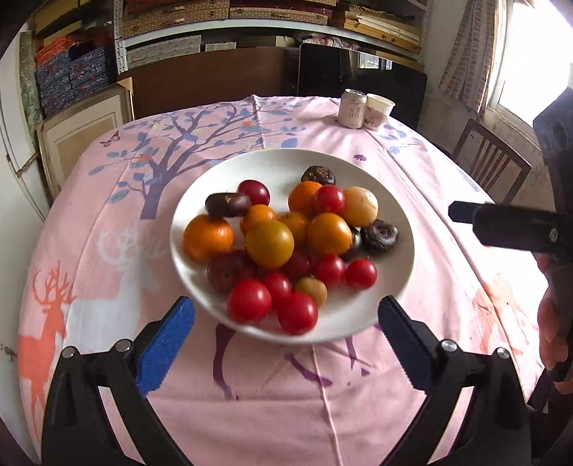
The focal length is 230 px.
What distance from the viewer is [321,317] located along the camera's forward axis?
18.1 centimetres

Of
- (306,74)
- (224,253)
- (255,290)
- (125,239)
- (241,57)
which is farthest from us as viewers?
(306,74)

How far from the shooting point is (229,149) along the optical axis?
1.224ft

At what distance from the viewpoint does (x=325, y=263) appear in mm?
192

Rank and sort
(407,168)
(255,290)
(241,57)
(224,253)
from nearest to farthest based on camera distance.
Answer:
1. (255,290)
2. (224,253)
3. (407,168)
4. (241,57)

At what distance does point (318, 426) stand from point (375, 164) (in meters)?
0.401

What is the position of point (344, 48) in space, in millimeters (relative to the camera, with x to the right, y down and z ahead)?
(316, -1004, 894)

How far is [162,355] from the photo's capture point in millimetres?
71

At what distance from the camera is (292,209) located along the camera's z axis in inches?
8.98

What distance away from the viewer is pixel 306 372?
15.8cm

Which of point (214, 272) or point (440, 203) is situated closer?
point (214, 272)

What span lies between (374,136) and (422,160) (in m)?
0.127

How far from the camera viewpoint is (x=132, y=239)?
224 mm

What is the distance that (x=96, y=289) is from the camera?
0.566 ft

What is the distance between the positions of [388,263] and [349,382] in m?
0.127

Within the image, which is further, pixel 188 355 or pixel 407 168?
pixel 407 168

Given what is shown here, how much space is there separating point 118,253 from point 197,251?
119mm

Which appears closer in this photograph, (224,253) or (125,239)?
(224,253)

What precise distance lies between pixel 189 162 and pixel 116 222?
15.4 cm

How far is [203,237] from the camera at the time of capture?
0.605 ft

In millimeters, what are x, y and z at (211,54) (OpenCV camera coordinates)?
(-370, -886, 810)

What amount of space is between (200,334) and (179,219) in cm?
11.5

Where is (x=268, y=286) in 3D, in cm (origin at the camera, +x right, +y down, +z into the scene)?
(-1.4, 4.2, 17.3)
